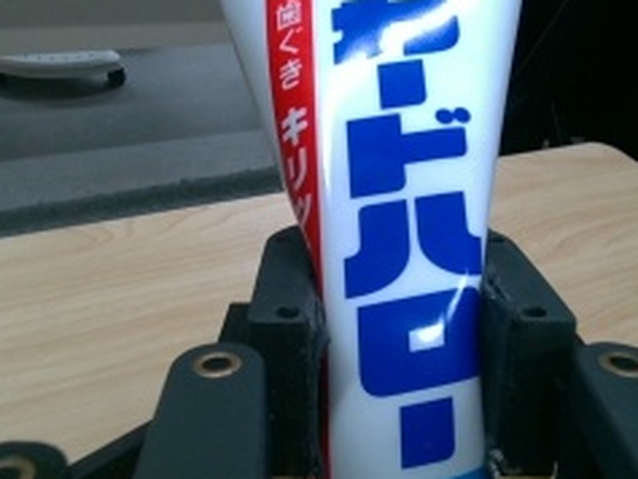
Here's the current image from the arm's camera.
**Question:** what is distance of pixel [617, 456] to the camera
**Answer:** 5.9 centimeters

**Question:** Camera-to-pixel [458, 165] range?
**Answer:** 8.9 centimeters

**Question:** Could you work out the distance between the tube at [399, 187] and pixel [127, 356]?
**Answer:** 27.2 centimeters

**Question:** I want the one farther from the camera, pixel [561, 453] or pixel [222, 273].
**Answer:** Pixel [222, 273]

**Question:** How far is pixel [458, 165] away from pixel [561, 453]?
**Answer:** 4.3 centimeters

**Question:** So how far away from us is the tube at [399, 187] in this picture?
**Answer:** 8.9 centimeters

